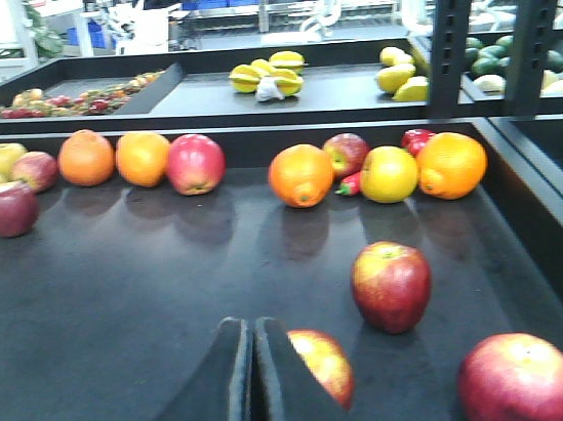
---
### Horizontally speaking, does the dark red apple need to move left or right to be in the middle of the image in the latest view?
Right.

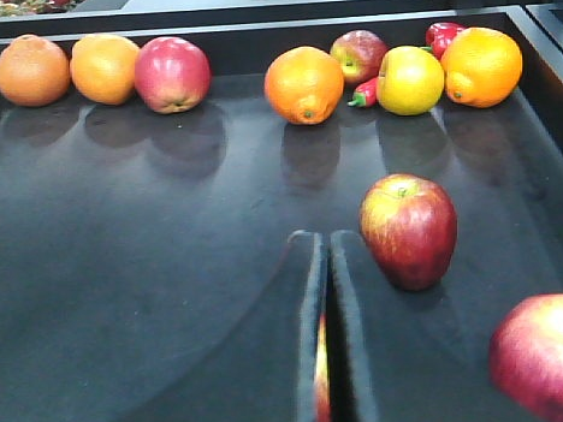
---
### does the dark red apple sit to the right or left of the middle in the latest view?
Left.

